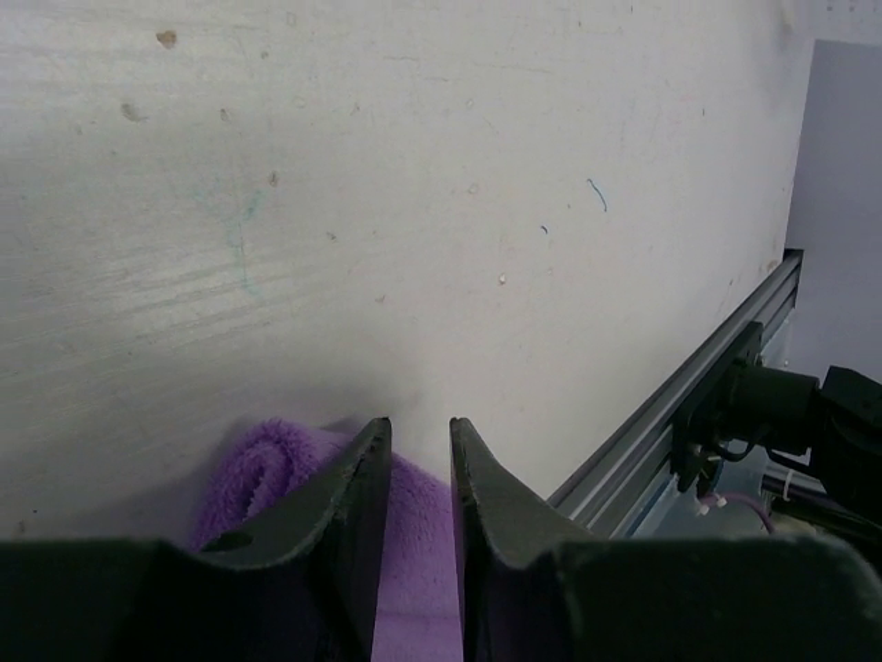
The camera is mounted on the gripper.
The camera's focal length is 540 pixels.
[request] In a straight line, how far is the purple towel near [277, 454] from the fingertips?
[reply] Roughly 4.1cm.
